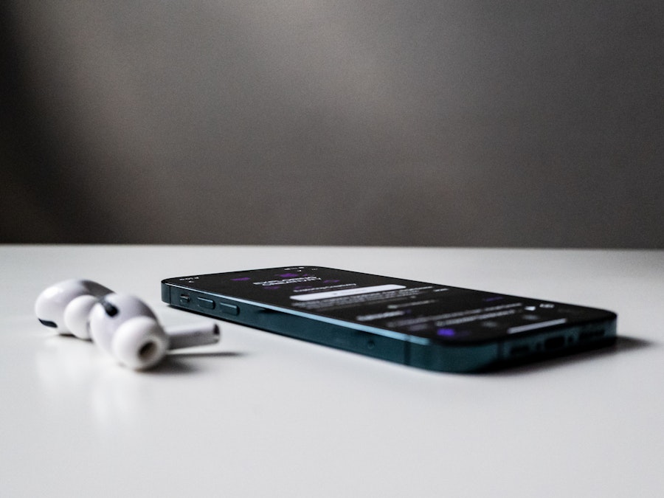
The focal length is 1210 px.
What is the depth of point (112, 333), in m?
0.348
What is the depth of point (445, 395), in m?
0.320
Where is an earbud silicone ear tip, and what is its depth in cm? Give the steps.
Pixel: (139, 343)
Edges: (111, 350), (167, 336)
Span in the image = sqrt((167 - 111)^2 + (350 - 336)^2) = 58 px
True span: about 1.6 cm
Depth = focal length * true span / span in the image = 1210 * 1.6 / 58 = 33.4 cm
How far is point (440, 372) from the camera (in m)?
0.334
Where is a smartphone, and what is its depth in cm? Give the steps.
Pixel: (394, 318)
Edges: (161, 288), (611, 340)
Span in the image = sqrt((611 - 161)^2 + (340 - 288)^2) = 453 px
True span: about 13.8 cm
Depth = focal length * true span / span in the image = 1210 * 13.8 / 453 = 36.9 cm
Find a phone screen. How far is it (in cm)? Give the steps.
Pixel: (395, 302)
Edges: (179, 278), (613, 316)
Span in the image = sqrt((613 - 179)^2 + (316 - 278)^2) = 436 px
True span: about 13.7 cm
Depth = focal length * true span / span in the image = 1210 * 13.7 / 436 = 38.0 cm
